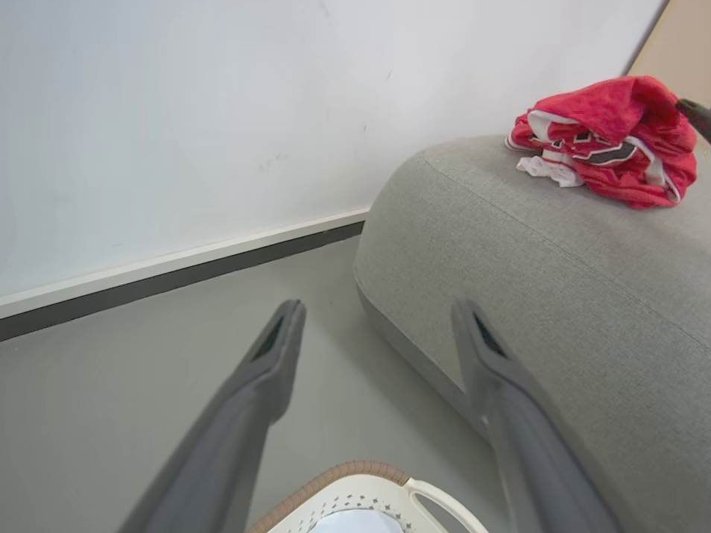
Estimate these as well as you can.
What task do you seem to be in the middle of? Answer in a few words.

Possibly putting clothes in a basket

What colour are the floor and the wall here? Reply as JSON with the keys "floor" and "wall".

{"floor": "grey", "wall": "white"}

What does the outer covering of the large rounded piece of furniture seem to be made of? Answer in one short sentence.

It seems to be covered in woven fabric.

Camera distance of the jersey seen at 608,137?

35.8 centimetres

